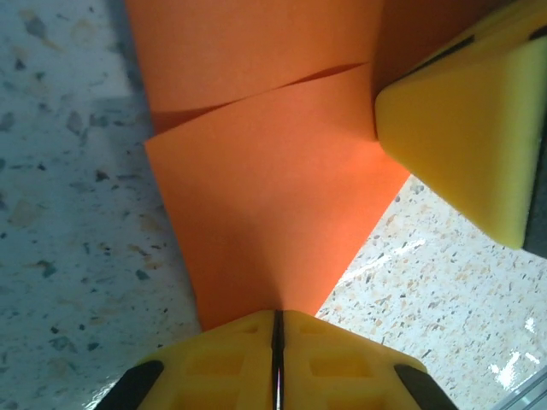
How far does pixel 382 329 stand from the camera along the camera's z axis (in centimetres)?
12.1

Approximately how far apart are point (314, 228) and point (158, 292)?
4.0 centimetres

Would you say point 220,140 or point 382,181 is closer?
point 220,140

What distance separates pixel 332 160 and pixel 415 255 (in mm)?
55

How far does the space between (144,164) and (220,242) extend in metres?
0.02

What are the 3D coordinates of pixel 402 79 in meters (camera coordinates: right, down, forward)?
(0.029, -0.028, 0.074)

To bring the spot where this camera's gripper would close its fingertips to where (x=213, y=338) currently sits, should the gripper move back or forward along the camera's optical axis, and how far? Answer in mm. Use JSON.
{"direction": "back", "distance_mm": 21}

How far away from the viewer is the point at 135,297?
72mm

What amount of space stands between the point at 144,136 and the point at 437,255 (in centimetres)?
10.5

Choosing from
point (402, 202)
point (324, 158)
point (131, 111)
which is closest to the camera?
point (131, 111)

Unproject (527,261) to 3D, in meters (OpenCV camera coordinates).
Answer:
(0.120, 0.027, 0.156)

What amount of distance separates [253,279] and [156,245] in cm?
2.5

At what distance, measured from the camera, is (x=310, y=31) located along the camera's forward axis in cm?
6.6

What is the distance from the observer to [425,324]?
0.13 meters

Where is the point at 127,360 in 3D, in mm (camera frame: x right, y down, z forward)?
(-34, 36, 77)

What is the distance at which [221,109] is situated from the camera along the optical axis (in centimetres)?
6.4

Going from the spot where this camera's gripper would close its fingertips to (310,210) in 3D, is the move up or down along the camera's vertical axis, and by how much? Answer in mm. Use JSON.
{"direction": "up", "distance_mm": 33}

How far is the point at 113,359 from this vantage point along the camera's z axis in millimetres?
75

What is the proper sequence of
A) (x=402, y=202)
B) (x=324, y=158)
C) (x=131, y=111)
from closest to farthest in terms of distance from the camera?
(x=131, y=111) < (x=324, y=158) < (x=402, y=202)

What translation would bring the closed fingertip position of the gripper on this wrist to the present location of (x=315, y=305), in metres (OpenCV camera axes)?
(0.011, -0.005, 0.004)

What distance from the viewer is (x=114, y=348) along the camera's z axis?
7.4cm

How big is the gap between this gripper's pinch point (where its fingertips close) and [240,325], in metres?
0.02

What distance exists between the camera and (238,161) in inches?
2.72

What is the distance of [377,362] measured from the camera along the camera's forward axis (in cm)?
6.3

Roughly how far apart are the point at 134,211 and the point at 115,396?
3.2cm

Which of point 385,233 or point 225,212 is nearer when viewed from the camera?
point 225,212

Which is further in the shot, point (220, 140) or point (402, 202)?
point (402, 202)
